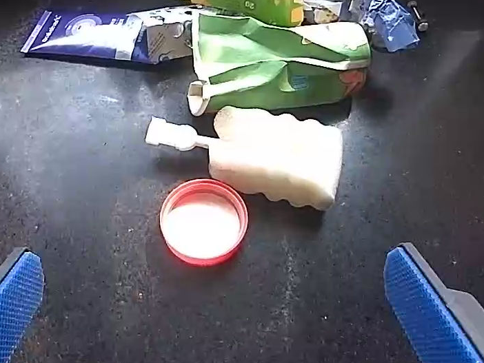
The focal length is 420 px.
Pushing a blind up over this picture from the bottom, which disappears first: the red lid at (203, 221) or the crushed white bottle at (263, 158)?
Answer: the red lid
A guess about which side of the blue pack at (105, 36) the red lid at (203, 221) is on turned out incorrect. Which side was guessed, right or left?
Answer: left
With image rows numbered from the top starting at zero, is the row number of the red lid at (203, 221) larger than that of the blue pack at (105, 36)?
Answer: yes
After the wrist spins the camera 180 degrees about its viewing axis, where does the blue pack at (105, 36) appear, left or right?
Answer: right
